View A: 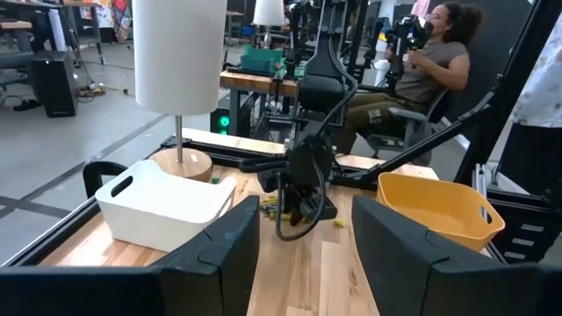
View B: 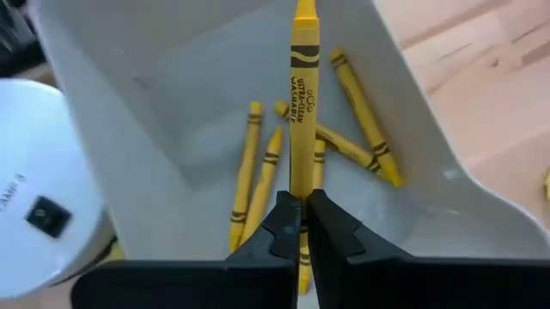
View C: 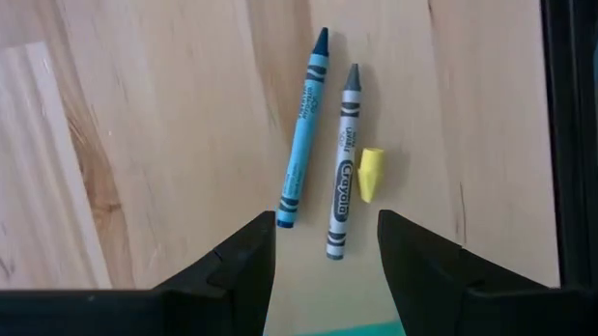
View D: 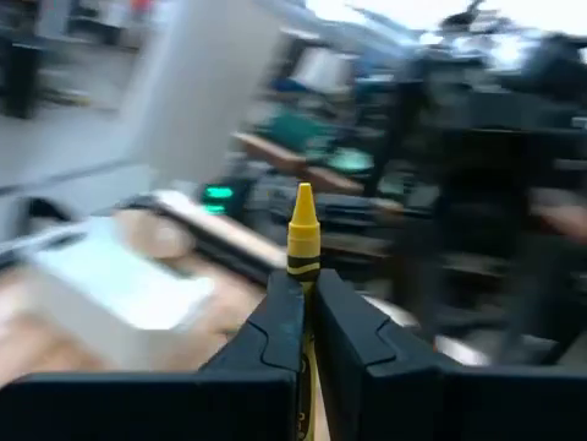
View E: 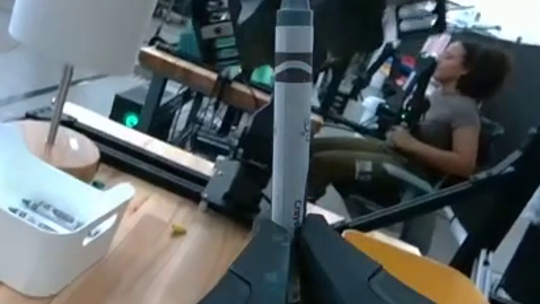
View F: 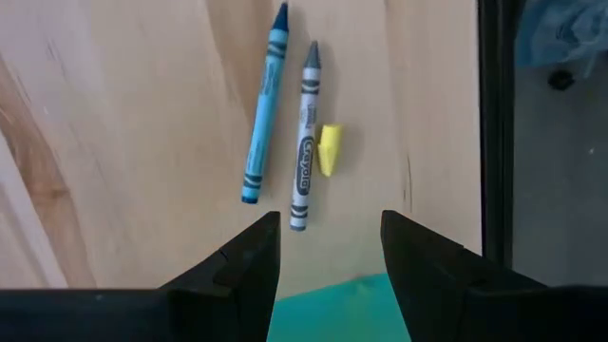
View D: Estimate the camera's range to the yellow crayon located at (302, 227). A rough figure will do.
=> The camera is separated from the yellow crayon located at (302, 227) by 0.1 m.
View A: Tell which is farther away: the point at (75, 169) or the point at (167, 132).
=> When the point at (75, 169) and the point at (167, 132) are compared by camera distance, the farther is the point at (167, 132).
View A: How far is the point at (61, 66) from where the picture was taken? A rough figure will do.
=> The camera sees the point at (61, 66) at a depth of 2.8 m.
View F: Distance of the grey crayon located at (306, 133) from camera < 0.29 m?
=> yes
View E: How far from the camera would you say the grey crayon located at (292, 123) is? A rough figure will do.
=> The grey crayon located at (292, 123) sits 0.1 m from the camera.
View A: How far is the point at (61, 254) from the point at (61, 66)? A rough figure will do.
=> The point at (61, 254) and the point at (61, 66) are 3.2 m apart.
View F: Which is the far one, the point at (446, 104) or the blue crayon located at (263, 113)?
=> Measured from the camera, the farther of the point at (446, 104) and the blue crayon located at (263, 113) is the point at (446, 104).
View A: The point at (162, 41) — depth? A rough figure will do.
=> The point at (162, 41) appears at a camera distance of 0.5 m.
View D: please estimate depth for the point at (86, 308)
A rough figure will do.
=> The point at (86, 308) has a depth from the camera of 0.4 m.
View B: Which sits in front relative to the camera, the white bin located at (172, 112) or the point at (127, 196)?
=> Of the white bin located at (172, 112) and the point at (127, 196), the one in front from the camera's view is the point at (127, 196).
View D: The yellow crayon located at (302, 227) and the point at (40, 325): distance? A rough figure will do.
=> A string stretched from the yellow crayon located at (302, 227) to the point at (40, 325) would measure 0.5 m.
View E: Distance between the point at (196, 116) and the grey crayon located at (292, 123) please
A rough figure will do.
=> The straight-line distance between the point at (196, 116) and the grey crayon located at (292, 123) is 2.9 m.
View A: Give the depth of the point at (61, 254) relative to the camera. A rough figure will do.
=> The point at (61, 254) has a depth from the camera of 0.4 m.
